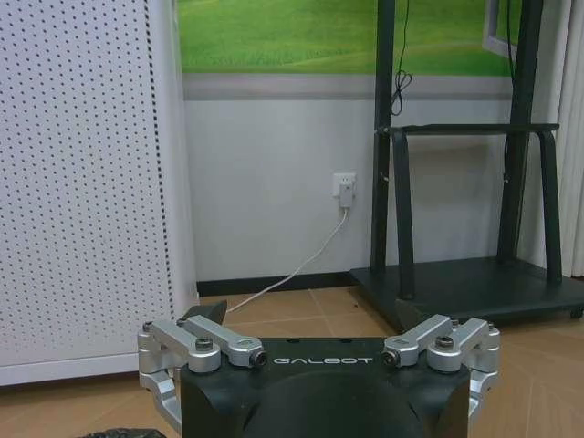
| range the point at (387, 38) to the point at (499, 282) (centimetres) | 86.0 |
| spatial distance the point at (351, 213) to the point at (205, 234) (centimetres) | 53.9 |
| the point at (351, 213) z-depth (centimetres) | 134.2 |
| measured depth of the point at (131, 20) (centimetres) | 64.9 |
